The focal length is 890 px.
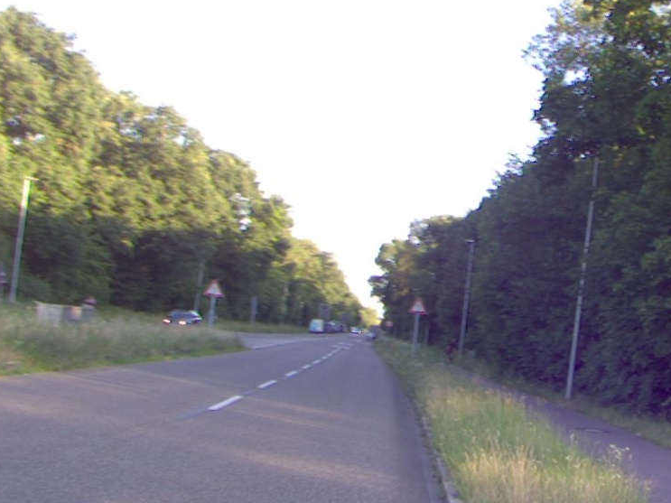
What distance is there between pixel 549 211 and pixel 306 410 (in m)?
21.5

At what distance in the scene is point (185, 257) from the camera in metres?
84.6

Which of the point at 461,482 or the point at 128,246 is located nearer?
the point at 461,482

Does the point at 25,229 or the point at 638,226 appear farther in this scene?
the point at 25,229

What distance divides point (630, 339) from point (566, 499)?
652 inches

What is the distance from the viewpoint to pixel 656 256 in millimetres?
19995

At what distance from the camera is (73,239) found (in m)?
71.0

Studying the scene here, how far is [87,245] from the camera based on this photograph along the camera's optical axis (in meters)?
76.8

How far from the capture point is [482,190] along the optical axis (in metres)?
67.7

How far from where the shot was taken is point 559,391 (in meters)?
32.4

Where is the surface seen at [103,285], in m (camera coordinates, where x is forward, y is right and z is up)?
(77.68, -18.21, -2.92)

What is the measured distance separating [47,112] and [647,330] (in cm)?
6471

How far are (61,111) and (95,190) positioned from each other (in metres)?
9.13

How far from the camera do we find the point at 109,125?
85.4 m

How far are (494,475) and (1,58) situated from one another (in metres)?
68.5

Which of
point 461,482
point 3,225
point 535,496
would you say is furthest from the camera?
point 3,225

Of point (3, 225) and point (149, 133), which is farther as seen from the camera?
point (149, 133)

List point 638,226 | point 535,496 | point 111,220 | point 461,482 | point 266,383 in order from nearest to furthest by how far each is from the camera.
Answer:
point 535,496 → point 461,482 → point 638,226 → point 266,383 → point 111,220

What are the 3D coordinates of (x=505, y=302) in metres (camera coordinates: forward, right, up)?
(42.62, 8.21, -2.36)

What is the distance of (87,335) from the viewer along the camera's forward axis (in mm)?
21320

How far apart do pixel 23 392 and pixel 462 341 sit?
50.4 m

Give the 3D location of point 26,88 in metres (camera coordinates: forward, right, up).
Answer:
(69.60, -20.87, 10.75)

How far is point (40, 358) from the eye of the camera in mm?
16980
